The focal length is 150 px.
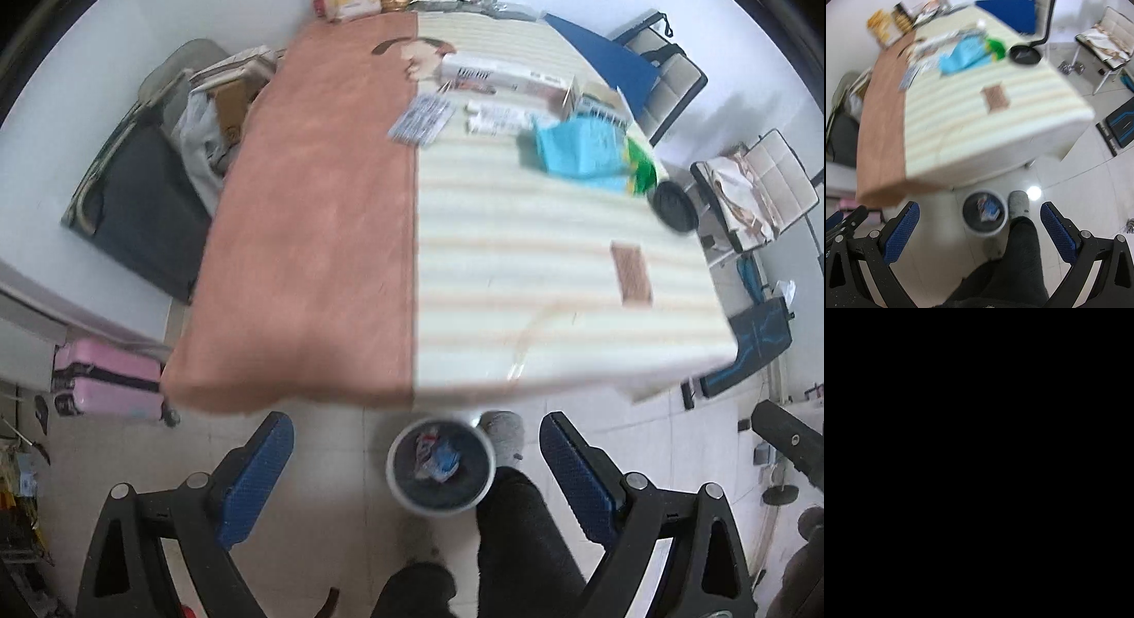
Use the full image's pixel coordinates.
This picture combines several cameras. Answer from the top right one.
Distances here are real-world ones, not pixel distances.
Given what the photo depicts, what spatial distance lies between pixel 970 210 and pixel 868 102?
0.78 metres

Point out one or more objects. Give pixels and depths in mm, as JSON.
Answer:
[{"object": "brown wrapper", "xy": [996, 96], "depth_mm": 324}, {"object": "table", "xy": [938, 123], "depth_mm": 338}]

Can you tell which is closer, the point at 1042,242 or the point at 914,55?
the point at 914,55

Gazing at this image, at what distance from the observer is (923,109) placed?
36.4 centimetres

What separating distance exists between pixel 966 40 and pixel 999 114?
0.889 ft

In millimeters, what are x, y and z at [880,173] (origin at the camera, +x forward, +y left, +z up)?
(343, 278, -51)

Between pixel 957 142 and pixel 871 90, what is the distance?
0.56m

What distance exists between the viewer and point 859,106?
745 mm

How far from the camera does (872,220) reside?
0.97 m

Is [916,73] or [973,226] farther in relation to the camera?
[973,226]

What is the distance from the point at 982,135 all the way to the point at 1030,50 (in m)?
0.30

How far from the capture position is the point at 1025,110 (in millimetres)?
300

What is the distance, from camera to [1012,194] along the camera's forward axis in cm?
91.7

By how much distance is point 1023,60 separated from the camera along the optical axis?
334 millimetres

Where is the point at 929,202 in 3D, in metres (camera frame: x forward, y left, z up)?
(1.048, 0.395, -0.369)

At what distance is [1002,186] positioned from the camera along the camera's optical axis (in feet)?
3.17

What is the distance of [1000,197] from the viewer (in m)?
0.69
